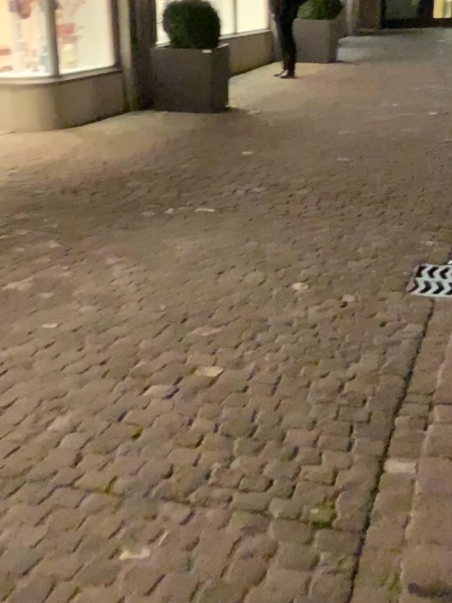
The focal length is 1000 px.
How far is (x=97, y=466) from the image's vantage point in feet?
9.13

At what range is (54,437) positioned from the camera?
9.69 feet

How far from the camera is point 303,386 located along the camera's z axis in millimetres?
3337

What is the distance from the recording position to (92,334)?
12.5 feet

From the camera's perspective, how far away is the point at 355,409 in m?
3.16

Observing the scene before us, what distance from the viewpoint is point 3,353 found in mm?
3601

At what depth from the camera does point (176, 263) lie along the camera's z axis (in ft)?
15.4
